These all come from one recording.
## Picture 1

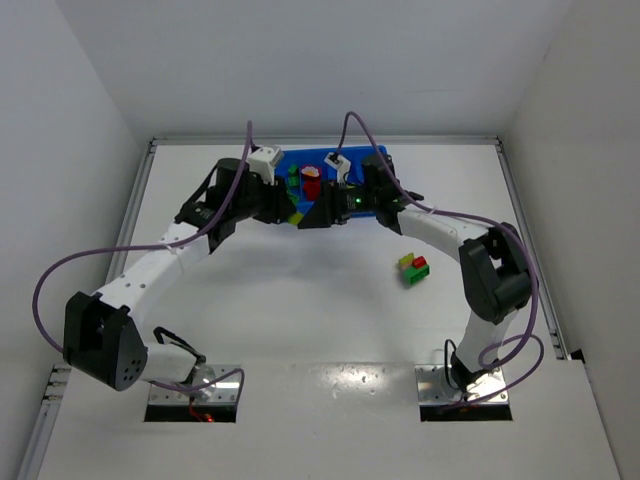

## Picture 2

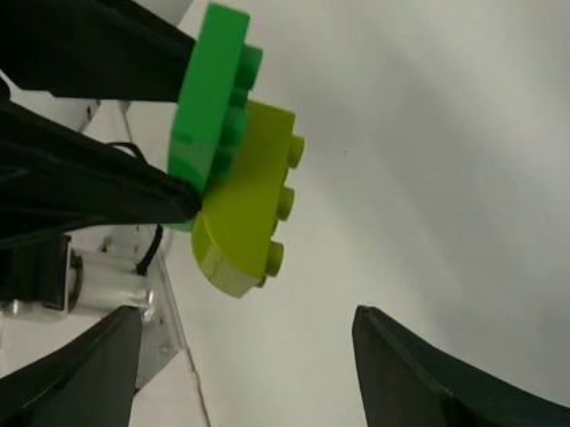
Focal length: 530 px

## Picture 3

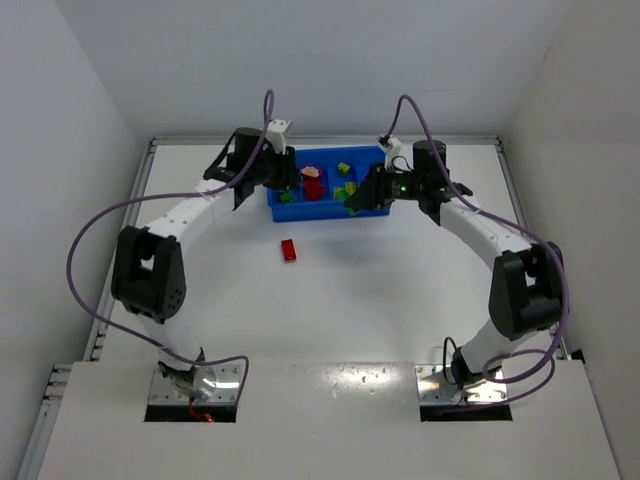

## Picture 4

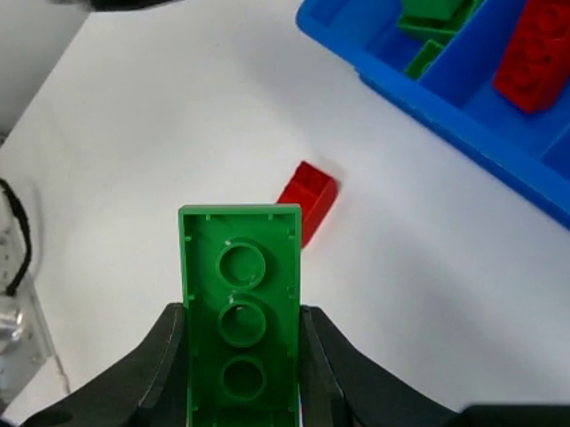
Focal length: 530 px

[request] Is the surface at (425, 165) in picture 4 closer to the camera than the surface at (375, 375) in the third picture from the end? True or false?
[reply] false
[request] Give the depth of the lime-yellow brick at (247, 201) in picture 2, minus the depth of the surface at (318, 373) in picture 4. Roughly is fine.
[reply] 3 centimeters
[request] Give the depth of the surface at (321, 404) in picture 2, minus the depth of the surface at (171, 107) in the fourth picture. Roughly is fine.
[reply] -16 centimeters
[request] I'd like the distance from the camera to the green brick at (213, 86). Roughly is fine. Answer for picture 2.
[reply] 11 centimeters
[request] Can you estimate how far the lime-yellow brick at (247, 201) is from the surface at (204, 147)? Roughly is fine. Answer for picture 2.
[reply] 3 centimeters
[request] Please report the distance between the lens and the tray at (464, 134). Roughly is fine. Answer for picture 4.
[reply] 26 centimeters
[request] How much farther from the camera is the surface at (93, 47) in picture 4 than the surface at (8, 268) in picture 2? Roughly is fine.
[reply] 21 centimeters
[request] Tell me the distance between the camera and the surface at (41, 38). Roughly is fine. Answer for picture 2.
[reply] 14 centimeters
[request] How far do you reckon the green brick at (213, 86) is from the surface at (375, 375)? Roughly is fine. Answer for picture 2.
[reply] 7 centimeters
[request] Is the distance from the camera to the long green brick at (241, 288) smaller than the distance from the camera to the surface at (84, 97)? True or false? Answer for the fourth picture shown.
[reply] true
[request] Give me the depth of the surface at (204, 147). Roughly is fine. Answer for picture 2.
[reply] 11 centimeters
